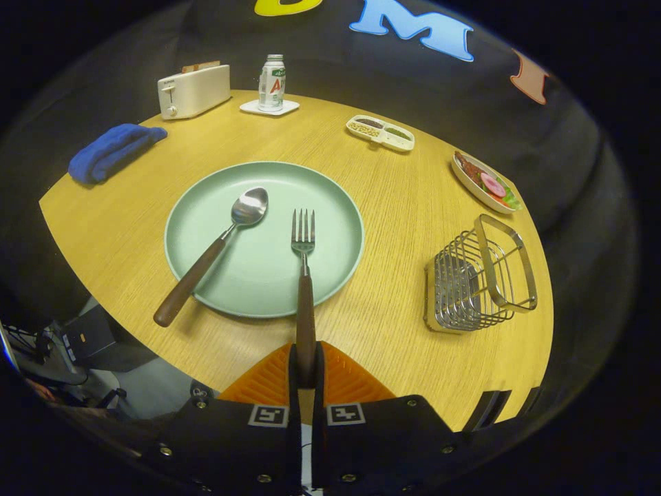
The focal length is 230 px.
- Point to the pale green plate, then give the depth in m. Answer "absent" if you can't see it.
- (214, 207), 0.25 metres
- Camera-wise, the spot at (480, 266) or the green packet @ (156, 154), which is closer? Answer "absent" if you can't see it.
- absent
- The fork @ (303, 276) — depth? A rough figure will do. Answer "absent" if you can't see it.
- around 0.20 metres
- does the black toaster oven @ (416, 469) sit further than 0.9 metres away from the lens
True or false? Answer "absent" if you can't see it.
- absent
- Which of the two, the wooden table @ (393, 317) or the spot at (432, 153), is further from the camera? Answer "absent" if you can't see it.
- the spot at (432, 153)
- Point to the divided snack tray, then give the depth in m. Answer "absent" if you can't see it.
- (380, 132), 0.44 metres
